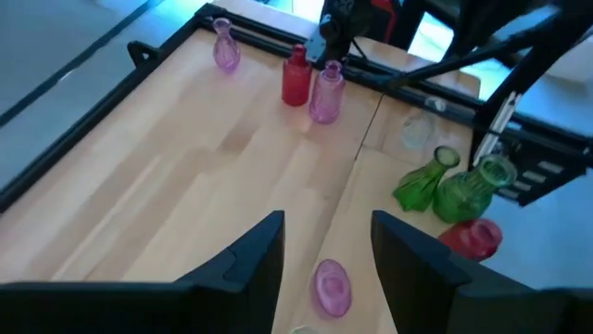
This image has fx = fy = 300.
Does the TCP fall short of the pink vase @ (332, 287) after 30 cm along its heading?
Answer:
no
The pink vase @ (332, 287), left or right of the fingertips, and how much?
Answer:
1 in to the right
